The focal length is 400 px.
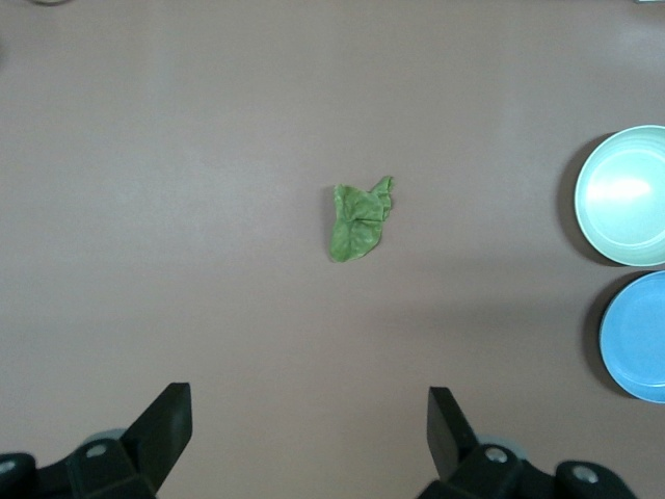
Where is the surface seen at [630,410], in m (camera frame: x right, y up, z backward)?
(0.449, -0.238, -0.609)

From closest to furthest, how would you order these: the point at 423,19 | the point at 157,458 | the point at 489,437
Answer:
the point at 157,458 → the point at 423,19 → the point at 489,437

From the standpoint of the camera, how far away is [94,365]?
2.013 feet

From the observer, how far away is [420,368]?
60.8 centimetres

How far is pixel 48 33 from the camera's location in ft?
1.913

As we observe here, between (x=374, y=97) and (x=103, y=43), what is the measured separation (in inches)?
15.91

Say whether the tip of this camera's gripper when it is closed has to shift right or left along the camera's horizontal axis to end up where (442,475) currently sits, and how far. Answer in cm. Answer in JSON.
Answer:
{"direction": "right", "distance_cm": 4.4}

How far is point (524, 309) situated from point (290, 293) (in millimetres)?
351

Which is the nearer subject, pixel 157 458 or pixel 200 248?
pixel 157 458

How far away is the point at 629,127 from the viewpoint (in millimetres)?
583

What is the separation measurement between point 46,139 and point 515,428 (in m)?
0.830

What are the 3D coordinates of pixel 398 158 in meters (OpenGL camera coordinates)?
(0.092, 0.140, -0.589)

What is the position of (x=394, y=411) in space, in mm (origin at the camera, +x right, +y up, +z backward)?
(89, -240, -612)

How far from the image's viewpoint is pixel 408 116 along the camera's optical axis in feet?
1.920

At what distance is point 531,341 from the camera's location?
604 mm

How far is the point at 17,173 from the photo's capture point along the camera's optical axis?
596mm

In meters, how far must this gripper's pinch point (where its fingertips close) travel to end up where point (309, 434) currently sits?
0.501

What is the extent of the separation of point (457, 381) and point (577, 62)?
0.498m

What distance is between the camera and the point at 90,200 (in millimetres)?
598

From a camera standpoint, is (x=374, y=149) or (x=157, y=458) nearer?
(x=157, y=458)

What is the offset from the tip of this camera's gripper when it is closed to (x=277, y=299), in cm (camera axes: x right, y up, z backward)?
(-7.6, -0.6, -44.0)

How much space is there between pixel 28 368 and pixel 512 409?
0.746 metres

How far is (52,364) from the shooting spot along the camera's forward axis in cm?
61.4

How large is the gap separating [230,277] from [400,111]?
0.350 meters

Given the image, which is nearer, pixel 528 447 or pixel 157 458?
pixel 157 458

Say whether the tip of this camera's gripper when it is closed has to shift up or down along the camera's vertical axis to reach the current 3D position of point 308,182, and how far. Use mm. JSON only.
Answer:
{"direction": "up", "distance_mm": 167}

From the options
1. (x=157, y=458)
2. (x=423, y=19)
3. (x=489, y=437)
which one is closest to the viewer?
(x=157, y=458)
